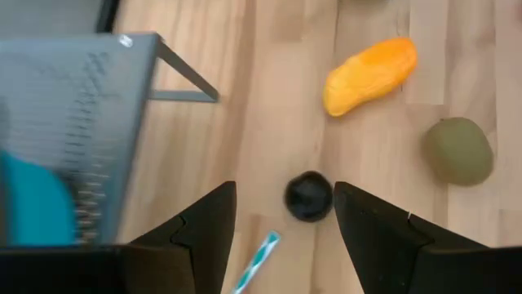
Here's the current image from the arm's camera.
Measure the gap from the fingertips to the black ball near column 308, row 197. Give it in centimeters. 18.1 centimetres
What distance along the pointing axis separates the jaws from the yellow fruit near column 373, row 70? Give it in centimeters. 20.7 centimetres
Is the closest approach of the TCP's axis to the yellow fruit near column 373, row 70 within 5 centimetres? True or false? False
